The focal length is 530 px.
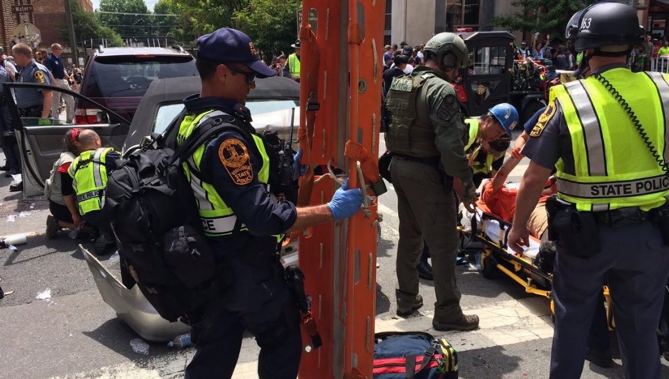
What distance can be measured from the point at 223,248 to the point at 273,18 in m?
23.0

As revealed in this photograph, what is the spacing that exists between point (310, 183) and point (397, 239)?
324cm

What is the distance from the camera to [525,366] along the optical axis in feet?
10.3

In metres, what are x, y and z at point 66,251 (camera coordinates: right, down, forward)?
(-2.74, 0.63, 5.44)

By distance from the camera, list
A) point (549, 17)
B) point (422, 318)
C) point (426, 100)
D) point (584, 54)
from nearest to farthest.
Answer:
point (584, 54) → point (426, 100) → point (422, 318) → point (549, 17)

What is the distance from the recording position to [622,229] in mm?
2309

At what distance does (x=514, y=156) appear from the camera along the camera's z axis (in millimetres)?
3791

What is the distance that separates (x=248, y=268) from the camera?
2107mm

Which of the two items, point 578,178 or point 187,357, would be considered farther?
point 187,357

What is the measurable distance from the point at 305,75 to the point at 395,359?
4.81 feet

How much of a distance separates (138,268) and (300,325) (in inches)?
28.7

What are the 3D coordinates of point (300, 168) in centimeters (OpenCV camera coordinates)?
(-18, -11, 277)

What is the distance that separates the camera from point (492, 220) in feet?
13.8

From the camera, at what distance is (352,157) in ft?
6.60

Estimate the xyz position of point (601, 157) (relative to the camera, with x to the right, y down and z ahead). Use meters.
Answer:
(1.12, -0.13, 2.24)

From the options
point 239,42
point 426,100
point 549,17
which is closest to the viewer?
point 239,42

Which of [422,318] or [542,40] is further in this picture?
[542,40]

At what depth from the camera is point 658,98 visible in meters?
2.27

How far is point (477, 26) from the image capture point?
2786 cm

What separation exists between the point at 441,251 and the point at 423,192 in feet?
1.32

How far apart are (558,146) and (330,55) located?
3.53ft

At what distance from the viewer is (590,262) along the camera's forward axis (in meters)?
2.36

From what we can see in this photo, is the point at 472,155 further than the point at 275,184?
Yes
